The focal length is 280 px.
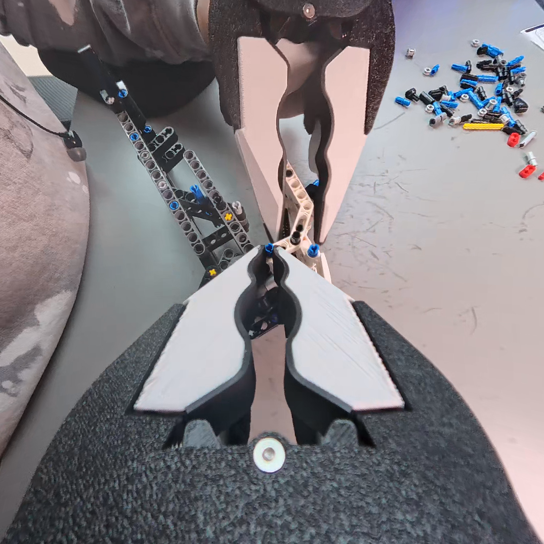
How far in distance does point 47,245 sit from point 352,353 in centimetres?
21.0

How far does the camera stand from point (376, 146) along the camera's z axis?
27.1 cm

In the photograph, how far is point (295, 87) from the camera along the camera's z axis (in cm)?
17.4

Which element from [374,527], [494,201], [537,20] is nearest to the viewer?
[374,527]

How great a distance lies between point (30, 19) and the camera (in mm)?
254

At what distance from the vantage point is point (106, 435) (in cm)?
5.8

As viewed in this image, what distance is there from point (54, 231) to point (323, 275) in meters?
0.187

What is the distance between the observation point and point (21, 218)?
176 mm

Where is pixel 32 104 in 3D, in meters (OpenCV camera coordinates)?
(-0.177, -0.123, 0.207)

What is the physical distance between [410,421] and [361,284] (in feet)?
0.526

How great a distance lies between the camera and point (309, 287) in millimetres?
103

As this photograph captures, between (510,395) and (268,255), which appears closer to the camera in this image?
(268,255)

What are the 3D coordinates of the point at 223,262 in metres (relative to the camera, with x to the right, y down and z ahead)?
(-0.027, -0.005, 0.159)

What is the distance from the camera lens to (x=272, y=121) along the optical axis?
0.145 meters

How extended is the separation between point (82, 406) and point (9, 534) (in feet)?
0.073

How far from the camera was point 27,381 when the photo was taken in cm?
16.9

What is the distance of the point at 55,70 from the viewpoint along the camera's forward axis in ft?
0.941

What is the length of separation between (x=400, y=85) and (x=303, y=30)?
219mm

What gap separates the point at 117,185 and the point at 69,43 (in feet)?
0.506

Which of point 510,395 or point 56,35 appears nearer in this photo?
point 510,395

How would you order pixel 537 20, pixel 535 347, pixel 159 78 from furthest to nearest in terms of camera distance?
1. pixel 537 20
2. pixel 159 78
3. pixel 535 347

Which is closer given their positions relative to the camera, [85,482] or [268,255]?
[85,482]

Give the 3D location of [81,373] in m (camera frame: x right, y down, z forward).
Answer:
(-0.126, 0.068, 0.184)
